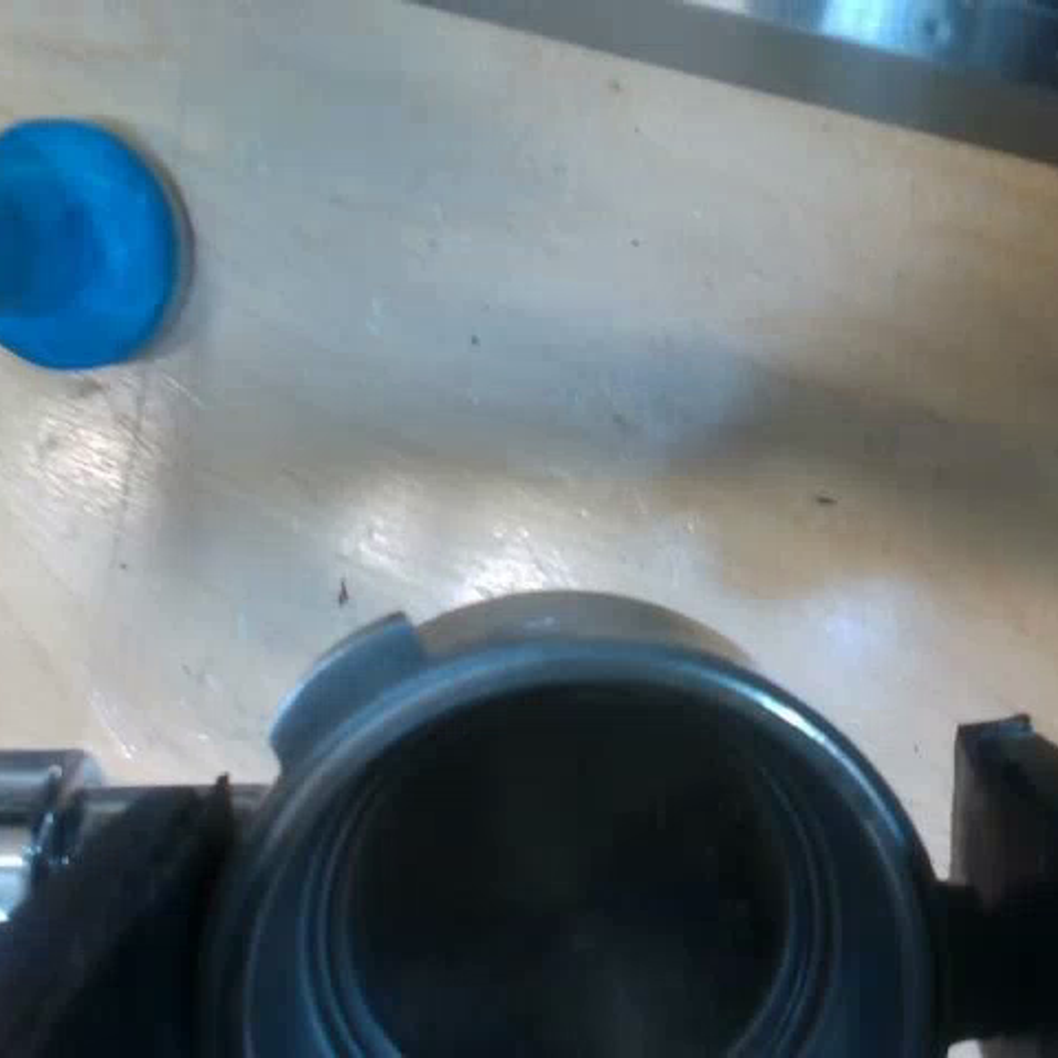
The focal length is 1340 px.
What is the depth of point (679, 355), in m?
0.26
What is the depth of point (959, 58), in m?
0.19
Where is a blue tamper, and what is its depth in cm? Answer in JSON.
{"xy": [54, 241], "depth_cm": 25.7}
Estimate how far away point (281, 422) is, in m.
0.29
